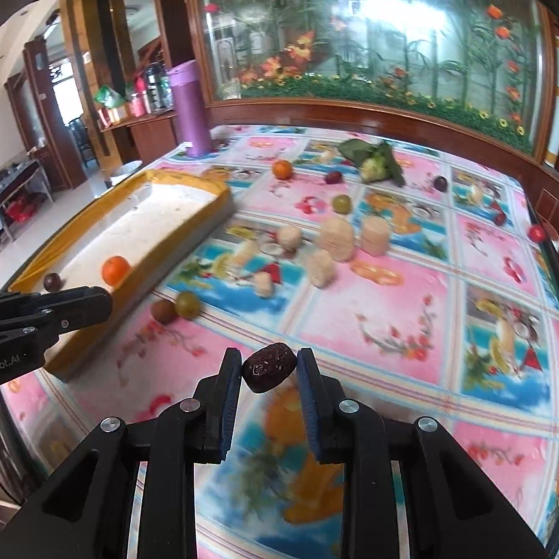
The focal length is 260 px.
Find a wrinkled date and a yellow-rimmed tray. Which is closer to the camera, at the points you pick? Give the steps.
Wrinkled date: at (263, 371), depth ≈ 11.3 cm
Yellow-rimmed tray: at (163, 255), depth ≈ 24.9 cm
Comparison: 11.3 < 24.9
Answer: wrinkled date
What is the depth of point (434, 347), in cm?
18.2
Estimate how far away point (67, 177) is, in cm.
270.7
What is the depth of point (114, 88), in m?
1.350
